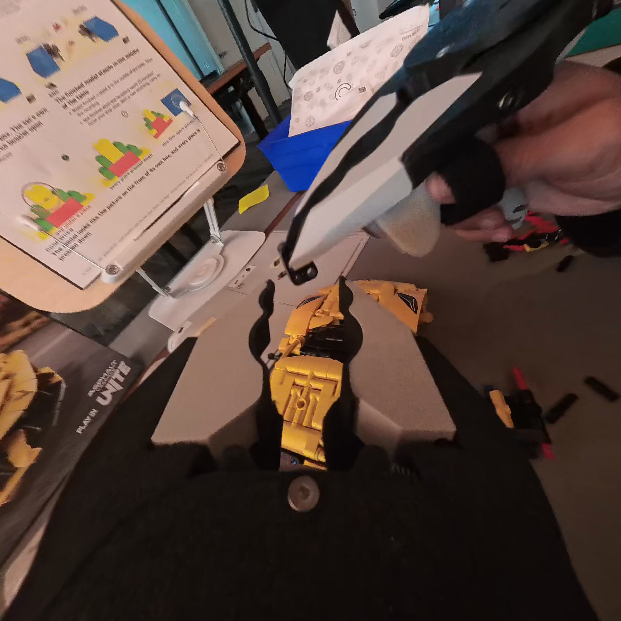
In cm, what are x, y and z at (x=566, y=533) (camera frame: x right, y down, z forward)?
(13.4, 11.7, 14.3)

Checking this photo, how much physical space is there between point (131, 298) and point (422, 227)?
2713 millimetres

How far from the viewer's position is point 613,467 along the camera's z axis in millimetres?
149

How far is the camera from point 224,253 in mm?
505

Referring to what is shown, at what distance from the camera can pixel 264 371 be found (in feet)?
0.264

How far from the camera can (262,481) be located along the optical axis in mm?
52

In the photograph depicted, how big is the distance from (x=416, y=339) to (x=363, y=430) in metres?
0.038

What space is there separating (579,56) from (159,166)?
0.620 m

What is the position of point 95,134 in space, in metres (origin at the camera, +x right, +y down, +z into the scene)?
(-0.246, -0.202, 0.305)

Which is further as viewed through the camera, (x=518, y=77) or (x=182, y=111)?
(x=182, y=111)

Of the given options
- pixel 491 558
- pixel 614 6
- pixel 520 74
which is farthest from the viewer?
pixel 614 6

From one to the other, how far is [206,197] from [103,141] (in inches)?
4.70

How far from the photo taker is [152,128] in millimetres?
332

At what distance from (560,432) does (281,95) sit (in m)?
5.484

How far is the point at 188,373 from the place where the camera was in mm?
79

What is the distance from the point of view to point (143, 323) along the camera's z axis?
0.482 m

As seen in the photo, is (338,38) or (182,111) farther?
(338,38)

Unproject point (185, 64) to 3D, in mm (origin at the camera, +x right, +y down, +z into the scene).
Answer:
(-1520, -3014, 3231)

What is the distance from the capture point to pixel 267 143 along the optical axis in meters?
0.461

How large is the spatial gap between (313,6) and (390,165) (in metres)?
1.499

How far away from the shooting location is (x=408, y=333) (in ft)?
0.314

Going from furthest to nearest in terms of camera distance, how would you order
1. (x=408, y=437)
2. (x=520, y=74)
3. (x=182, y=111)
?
1. (x=182, y=111)
2. (x=520, y=74)
3. (x=408, y=437)

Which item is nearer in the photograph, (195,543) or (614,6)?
(195,543)
